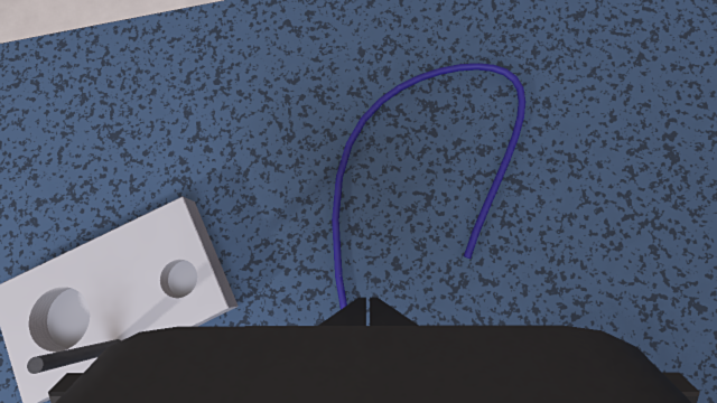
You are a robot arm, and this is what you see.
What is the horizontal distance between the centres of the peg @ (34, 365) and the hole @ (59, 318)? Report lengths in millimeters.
Around 38 mm
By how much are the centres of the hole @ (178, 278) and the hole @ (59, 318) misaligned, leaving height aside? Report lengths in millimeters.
Around 71 mm
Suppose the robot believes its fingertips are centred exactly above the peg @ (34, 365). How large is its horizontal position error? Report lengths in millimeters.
Around 145 mm
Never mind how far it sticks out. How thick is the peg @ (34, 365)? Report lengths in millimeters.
Around 7 mm
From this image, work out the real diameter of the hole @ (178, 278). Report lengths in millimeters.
Around 22 mm
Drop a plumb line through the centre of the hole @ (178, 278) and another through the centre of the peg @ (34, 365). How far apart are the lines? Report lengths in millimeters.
Around 49 mm
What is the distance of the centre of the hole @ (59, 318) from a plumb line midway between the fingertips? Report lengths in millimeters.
Around 178 mm
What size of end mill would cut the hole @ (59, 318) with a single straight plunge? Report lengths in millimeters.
Around 36 mm
